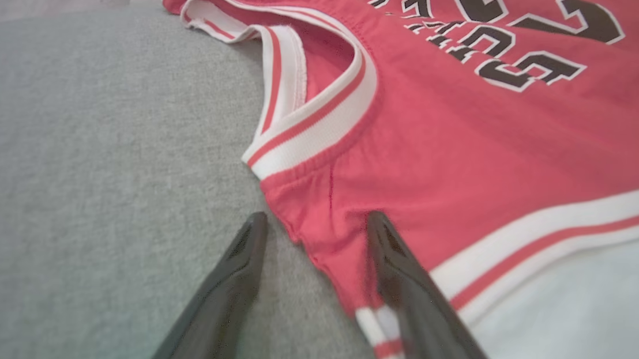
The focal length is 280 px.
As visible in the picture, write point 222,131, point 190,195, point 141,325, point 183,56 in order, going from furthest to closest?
point 183,56 → point 222,131 → point 190,195 → point 141,325

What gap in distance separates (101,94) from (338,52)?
117mm

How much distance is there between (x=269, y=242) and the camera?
0.09m

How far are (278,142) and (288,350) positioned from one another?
70mm

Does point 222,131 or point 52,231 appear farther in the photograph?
point 222,131

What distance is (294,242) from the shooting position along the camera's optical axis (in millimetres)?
94

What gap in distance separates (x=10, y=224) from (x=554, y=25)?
30.2 cm

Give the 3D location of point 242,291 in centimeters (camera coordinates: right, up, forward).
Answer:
(-2.1, -3.1, 7.5)

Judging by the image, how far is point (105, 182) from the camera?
0.336ft

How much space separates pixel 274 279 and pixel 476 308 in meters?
0.06

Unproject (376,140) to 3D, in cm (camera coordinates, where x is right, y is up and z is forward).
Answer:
(2.4, 1.6, 12.0)

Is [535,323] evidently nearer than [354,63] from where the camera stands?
Yes

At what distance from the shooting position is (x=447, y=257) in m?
0.09

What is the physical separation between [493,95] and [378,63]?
0.182 feet

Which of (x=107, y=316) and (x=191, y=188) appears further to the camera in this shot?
(x=191, y=188)

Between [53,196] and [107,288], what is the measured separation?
4.5 cm

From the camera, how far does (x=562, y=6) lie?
0.19m

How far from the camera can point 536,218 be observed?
0.10 metres

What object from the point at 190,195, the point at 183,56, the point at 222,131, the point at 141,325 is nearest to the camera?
the point at 141,325

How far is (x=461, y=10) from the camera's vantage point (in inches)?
7.95

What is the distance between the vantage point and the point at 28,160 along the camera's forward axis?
10.7 centimetres

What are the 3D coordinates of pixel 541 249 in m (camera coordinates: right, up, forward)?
(0.073, -0.023, 0.089)

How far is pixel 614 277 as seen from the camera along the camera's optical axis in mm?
85
